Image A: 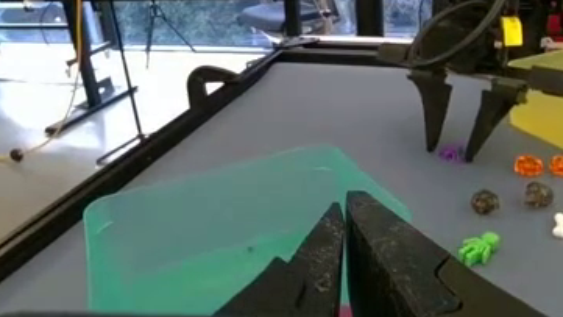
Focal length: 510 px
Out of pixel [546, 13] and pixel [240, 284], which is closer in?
pixel [240, 284]

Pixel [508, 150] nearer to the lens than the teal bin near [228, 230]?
No.

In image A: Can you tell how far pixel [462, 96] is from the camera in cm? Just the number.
62.0

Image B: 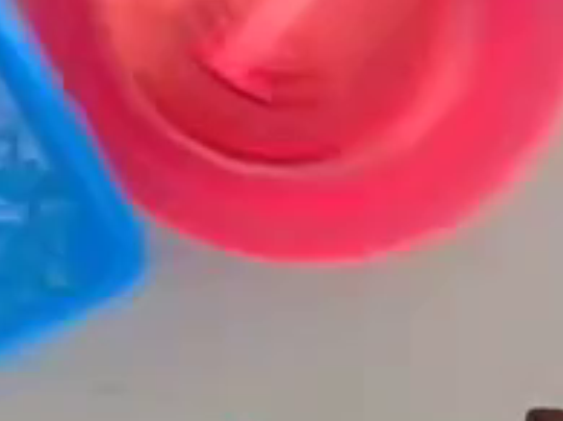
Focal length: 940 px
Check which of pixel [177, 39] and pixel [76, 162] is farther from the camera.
pixel [177, 39]

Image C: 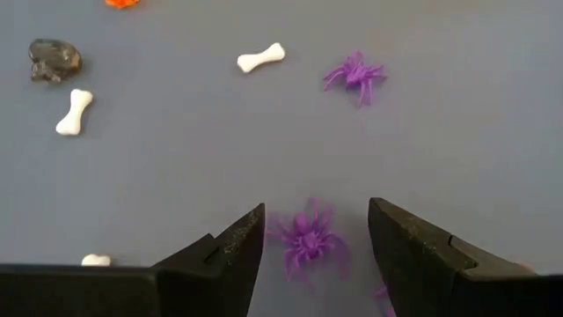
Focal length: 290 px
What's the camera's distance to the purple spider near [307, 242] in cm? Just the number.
10.8

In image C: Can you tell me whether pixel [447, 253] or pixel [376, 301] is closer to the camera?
pixel [447, 253]

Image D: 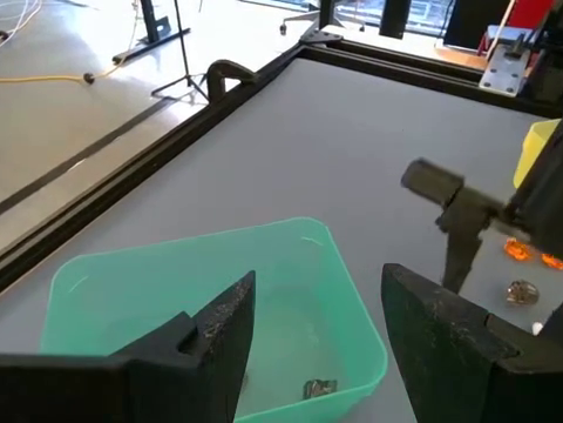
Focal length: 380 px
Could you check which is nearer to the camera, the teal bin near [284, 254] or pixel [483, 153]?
teal bin near [284, 254]

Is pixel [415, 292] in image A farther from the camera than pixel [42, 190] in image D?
No.

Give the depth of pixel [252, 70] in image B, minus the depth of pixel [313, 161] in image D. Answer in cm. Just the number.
-20.4

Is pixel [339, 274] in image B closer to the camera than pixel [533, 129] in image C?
No.

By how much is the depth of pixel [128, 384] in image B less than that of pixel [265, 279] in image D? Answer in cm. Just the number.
6.8

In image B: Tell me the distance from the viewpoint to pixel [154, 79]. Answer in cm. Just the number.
22.9

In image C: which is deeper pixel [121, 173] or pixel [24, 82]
pixel [24, 82]

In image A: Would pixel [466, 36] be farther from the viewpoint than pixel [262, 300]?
Yes.

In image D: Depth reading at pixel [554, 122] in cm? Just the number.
37.8

